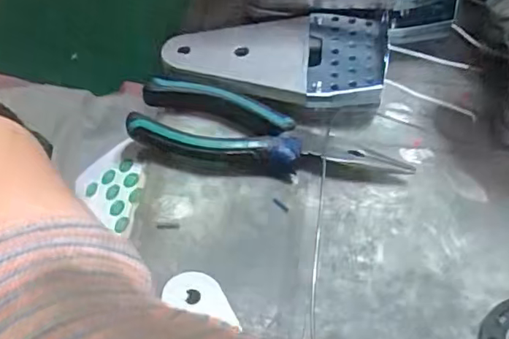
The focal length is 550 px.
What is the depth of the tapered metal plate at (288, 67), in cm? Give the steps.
Edge pixels: (160, 60), (388, 60)
Real size across the line of sight ≈ 14.4 cm
Size in the image = 388 − 160 = 228 px
Distance from the camera = focal length × real size / size in the image = 550 × 14.4 / 228 = 34.7 cm
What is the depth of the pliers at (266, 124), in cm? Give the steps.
Edge pixels: (127, 114), (414, 170)
Real size across the line of sight ≈ 16.8 cm
Size in the image = √((414 − 127)² + (170 − 114)²) = 292 px
Distance from the camera = focal length × real size / size in the image = 550 × 16.8 / 292 = 31.6 cm
